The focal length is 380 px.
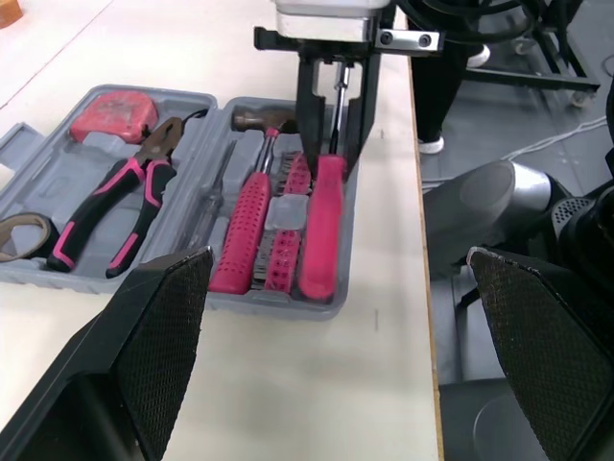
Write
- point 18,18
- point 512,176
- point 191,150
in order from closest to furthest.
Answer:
point 191,150 → point 512,176 → point 18,18

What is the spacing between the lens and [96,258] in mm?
239

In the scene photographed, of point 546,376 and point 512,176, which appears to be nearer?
point 546,376

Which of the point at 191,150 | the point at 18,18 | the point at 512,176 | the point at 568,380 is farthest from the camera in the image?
the point at 18,18

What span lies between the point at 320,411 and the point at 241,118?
22.7 cm

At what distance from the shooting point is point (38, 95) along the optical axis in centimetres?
35.0

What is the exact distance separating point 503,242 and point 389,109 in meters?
0.176

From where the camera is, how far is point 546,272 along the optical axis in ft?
0.246

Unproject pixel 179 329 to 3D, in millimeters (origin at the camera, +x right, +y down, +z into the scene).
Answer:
(-27, 20, 78)

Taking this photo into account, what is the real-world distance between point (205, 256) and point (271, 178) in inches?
7.53

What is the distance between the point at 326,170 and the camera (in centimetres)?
23.9

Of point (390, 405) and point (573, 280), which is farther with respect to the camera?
point (390, 405)

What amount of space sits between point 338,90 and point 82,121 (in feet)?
0.689

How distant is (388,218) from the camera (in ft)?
0.920

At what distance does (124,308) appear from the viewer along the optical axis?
0.213 ft

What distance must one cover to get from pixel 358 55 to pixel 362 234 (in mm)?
121

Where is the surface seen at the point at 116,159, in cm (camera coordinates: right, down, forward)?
(-14.8, -5.4, 28.9)

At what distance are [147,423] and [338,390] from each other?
16.4cm

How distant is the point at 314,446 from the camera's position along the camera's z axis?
0.195 m

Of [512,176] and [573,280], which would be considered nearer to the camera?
[573,280]

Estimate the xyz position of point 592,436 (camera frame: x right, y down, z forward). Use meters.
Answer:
(0.046, 0.033, 0.061)

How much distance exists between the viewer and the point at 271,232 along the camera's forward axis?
0.807 ft

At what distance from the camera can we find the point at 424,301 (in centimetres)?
24.5
